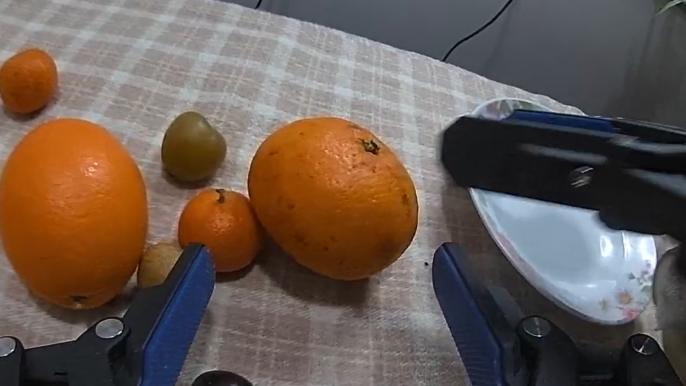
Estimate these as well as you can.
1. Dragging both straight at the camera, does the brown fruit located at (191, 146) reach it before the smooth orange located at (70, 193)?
no
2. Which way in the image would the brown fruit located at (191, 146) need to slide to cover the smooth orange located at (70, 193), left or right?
left
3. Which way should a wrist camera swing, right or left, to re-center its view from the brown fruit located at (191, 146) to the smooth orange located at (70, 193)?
left
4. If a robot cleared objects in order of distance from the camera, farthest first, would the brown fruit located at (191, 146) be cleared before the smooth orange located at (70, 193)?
yes
